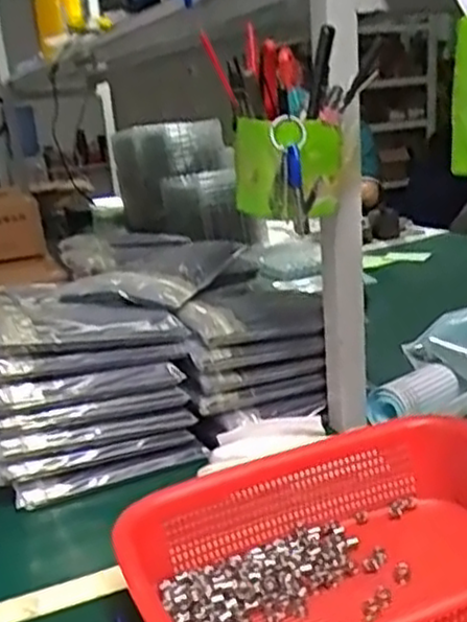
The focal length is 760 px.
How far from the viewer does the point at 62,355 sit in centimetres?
71.3

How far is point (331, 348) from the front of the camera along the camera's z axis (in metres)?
0.796

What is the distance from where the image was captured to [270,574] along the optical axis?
1.688 feet

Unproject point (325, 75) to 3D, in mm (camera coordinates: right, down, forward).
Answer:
(77, -194, 656)

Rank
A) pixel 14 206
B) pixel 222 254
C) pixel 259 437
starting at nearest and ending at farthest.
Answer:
pixel 259 437
pixel 222 254
pixel 14 206

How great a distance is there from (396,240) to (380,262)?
0.147 metres

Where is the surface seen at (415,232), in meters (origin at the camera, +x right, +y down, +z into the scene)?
(0.463, -0.196, 1.943)

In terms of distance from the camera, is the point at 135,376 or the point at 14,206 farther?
the point at 14,206

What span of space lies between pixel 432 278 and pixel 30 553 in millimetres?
1265

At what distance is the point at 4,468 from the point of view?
0.692m

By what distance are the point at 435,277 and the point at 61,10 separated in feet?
3.435

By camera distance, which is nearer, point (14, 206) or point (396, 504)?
point (396, 504)

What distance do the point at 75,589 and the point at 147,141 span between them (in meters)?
1.905

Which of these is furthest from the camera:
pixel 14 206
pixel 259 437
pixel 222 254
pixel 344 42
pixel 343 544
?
pixel 14 206

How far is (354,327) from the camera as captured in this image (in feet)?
2.599

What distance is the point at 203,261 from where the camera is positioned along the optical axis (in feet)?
2.906

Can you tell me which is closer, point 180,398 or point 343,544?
point 343,544

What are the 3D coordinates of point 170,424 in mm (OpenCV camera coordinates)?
(-63, 114, 747)

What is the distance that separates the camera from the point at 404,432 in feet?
1.941

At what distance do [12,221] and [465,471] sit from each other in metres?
1.181

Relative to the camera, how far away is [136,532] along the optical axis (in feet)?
1.675

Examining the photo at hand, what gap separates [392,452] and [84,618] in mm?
266

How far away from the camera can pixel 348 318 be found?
0.782 meters
